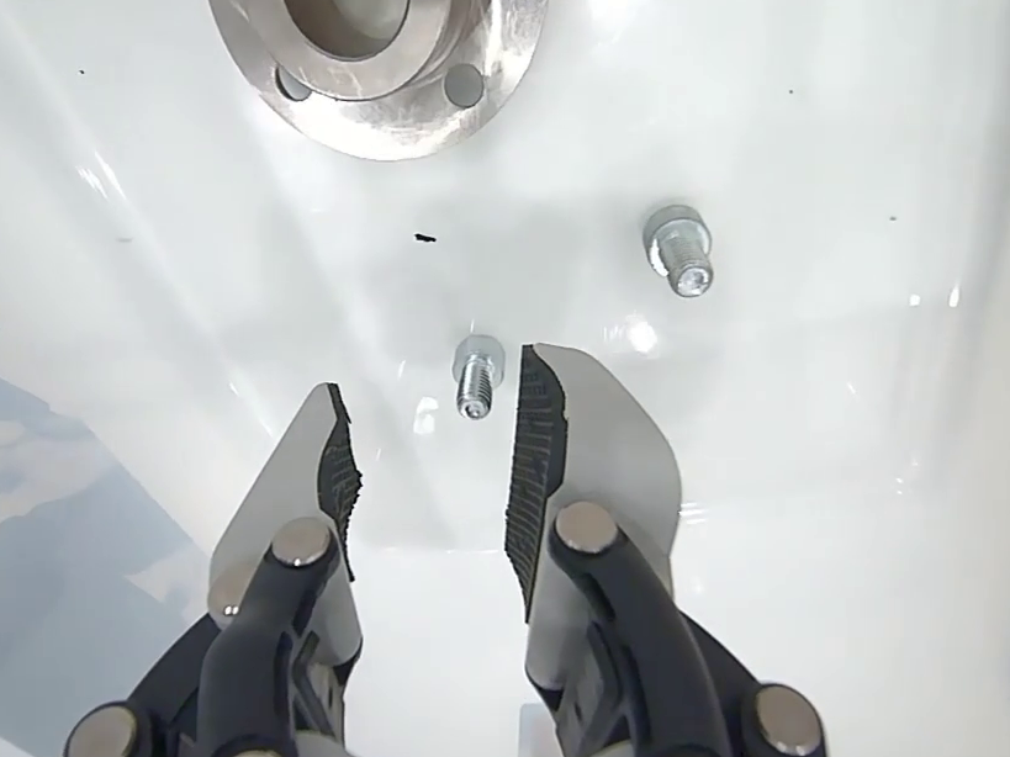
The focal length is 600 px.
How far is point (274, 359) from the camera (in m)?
0.15
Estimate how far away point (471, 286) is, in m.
0.13
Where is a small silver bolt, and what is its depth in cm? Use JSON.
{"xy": [676, 237], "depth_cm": 11.4}
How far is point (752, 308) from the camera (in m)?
0.13
